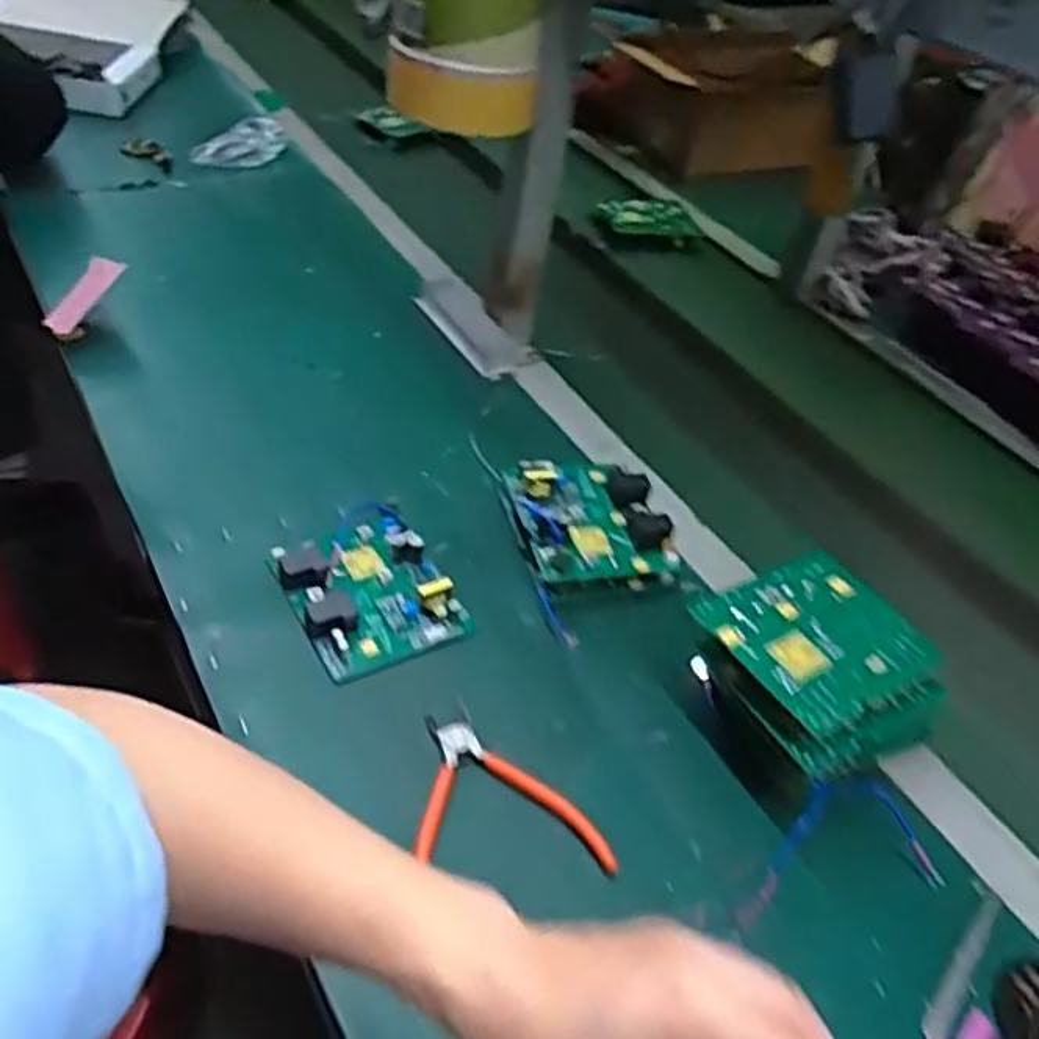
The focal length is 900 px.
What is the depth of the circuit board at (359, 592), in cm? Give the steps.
Endpoints: (343, 511), (416, 656)
True size ≈ 12.2 cm
Size in the image = √((416 − 343)² + (656 − 511)²) = 162 px
Distance = focal length × true size ÷ size in the image = 900 × 12.2 ÷ 162 = 67.8 cm
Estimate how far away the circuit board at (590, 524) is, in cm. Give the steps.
Endpoints: (512, 524), (672, 524)
True size ≈ 13.3 cm
Size in the image = 672 − 512 = 160 px
Distance = focal length × true size ÷ size in the image = 900 × 13.3 ÷ 160 = 74.8 cm
